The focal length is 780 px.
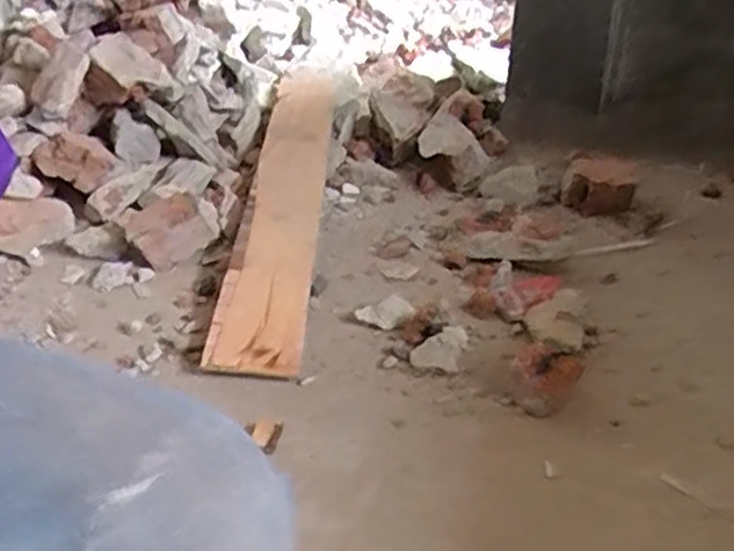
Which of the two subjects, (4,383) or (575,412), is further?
(575,412)

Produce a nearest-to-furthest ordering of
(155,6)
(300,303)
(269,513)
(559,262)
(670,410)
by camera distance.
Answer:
(269,513) < (670,410) < (300,303) < (559,262) < (155,6)

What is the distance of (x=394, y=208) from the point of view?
3.736ft

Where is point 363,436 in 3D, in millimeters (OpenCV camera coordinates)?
(-3, 152, 738)

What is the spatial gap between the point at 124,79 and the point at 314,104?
0.32 metres

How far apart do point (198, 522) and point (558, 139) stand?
3.595ft

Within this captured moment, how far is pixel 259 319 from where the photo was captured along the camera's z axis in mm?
850

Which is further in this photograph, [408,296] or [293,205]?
[293,205]

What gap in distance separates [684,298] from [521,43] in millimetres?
480

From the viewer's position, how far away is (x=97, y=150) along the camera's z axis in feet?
3.69

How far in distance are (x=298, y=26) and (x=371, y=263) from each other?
683mm

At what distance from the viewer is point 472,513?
2.196 ft

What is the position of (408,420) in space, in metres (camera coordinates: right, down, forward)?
(0.041, 0.143, 0.774)

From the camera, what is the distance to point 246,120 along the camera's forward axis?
48.94 inches

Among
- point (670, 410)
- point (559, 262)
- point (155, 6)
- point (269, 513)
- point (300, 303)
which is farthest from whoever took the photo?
point (155, 6)

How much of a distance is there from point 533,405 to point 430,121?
592 mm

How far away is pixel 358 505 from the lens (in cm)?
67.0

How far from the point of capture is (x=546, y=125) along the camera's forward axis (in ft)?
4.12

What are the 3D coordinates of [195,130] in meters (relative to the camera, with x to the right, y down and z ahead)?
(-0.253, -0.213, 1.152)

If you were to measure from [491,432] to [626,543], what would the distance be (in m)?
0.16

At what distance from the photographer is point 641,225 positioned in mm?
1091

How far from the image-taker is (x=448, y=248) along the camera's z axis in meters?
1.03
